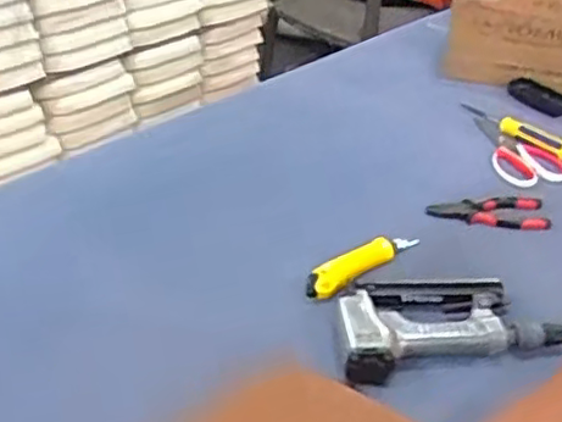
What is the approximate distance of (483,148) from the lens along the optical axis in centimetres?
113.6

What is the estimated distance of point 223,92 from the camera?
2.105m

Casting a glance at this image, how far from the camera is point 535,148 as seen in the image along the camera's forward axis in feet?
3.593

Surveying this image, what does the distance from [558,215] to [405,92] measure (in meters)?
0.365

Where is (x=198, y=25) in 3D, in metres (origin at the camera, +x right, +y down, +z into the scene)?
(-0.212, -0.476, 1.929)

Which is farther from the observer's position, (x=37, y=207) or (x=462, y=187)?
(x=462, y=187)

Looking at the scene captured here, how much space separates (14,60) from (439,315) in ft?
3.977

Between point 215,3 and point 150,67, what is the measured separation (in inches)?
9.25

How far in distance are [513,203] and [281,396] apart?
19.57 inches

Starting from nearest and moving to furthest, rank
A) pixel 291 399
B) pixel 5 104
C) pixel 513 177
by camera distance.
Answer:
pixel 291 399, pixel 513 177, pixel 5 104

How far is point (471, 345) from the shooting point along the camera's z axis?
77.3 centimetres

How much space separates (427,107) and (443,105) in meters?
0.026

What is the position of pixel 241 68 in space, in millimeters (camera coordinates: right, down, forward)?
(-109, -396, 2100)

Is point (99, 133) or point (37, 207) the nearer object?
point (37, 207)

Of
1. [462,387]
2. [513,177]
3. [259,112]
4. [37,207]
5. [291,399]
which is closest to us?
[291,399]

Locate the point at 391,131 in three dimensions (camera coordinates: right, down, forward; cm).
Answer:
(17.4, -12.5, 117.6)

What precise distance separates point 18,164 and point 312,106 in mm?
865

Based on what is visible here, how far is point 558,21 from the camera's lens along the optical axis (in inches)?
45.06

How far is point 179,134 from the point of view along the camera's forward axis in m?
1.098

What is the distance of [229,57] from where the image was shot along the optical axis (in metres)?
2.057

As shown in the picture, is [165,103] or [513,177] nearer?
[513,177]

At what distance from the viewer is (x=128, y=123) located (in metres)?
1.925

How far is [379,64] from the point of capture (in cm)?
132.4
